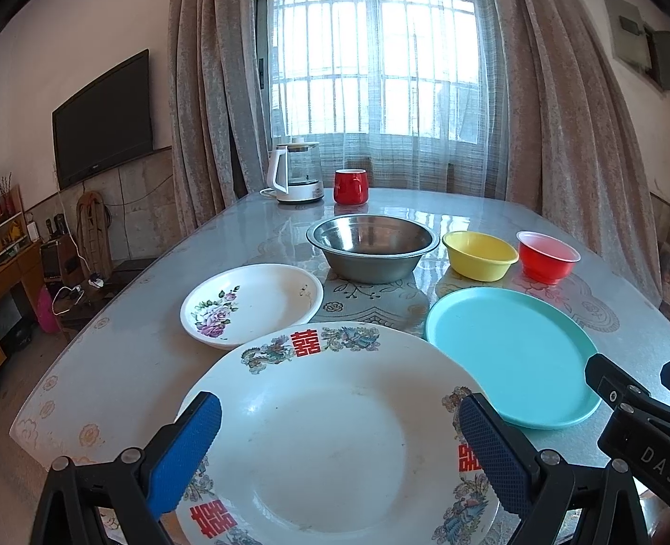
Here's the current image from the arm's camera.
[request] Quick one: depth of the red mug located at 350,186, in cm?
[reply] roughly 69.9 cm
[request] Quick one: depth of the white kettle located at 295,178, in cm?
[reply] roughly 76.4 cm
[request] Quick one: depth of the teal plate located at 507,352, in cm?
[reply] roughly 23.5 cm
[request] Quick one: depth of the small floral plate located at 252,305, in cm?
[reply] roughly 31.6 cm
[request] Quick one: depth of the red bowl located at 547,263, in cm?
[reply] roughly 33.5 cm
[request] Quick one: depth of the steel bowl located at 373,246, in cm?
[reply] roughly 44.5 cm
